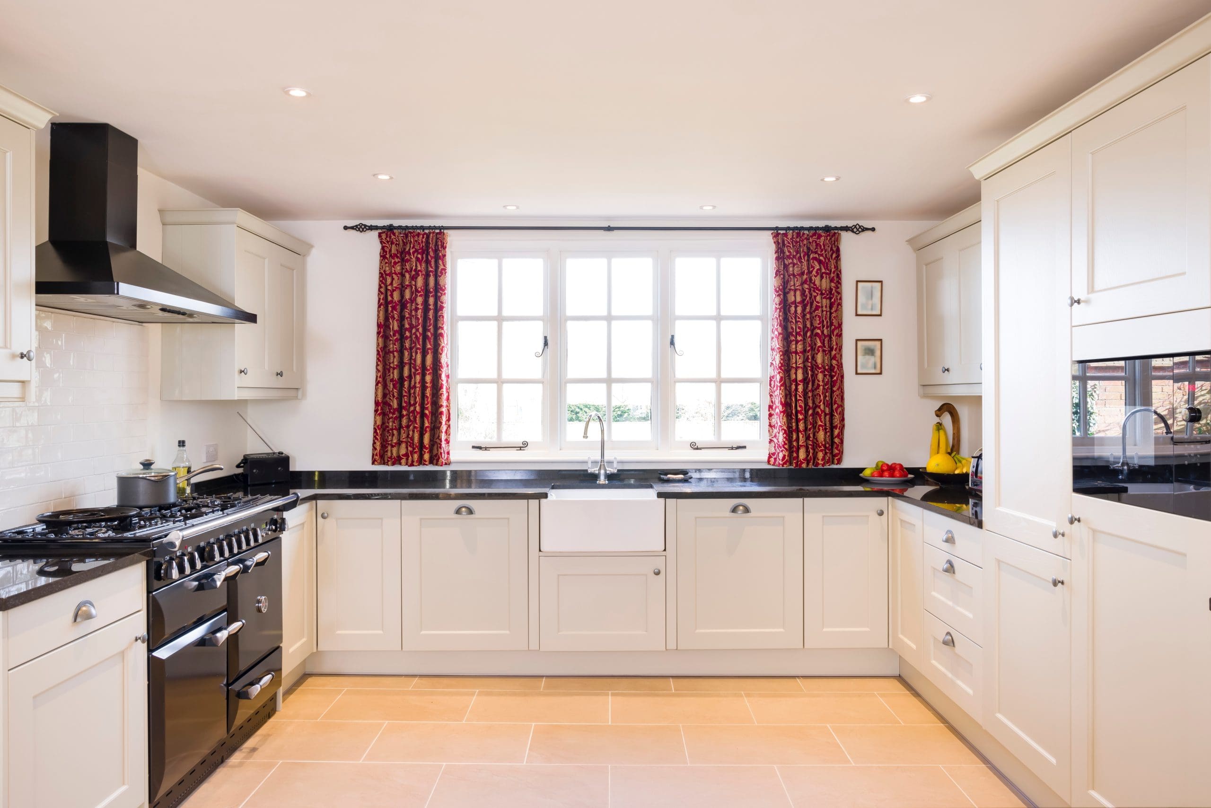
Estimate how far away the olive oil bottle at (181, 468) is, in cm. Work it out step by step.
Edge pixels: (177, 442), (188, 491)
Physical size ≈ 22.3 cm
Size in pixels = √((188 - 177)² + (491 - 442)²) = 50 px
Focal length ≈ 670 px
Distance from the camera = focal length · physical size / size in pixels = 670 · 22.3 / 50 = 298.8 cm
